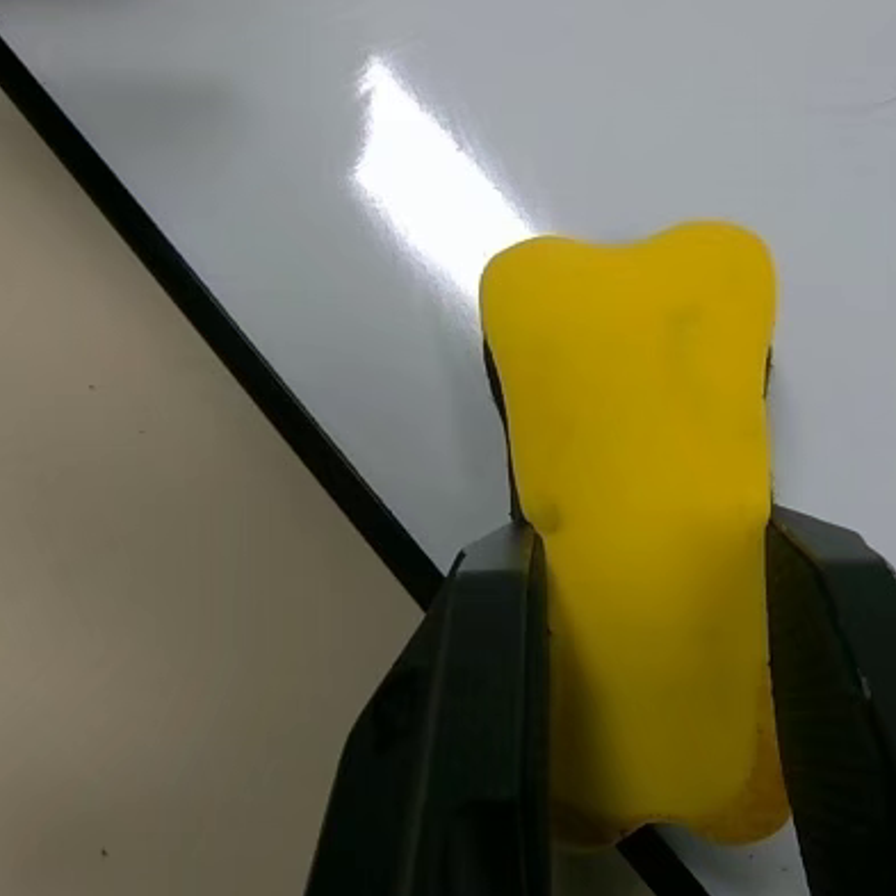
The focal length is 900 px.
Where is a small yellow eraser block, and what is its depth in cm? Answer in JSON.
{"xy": [628, 347], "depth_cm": 10.3}
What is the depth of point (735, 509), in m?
0.097
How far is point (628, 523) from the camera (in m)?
0.097
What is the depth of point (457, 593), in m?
0.080
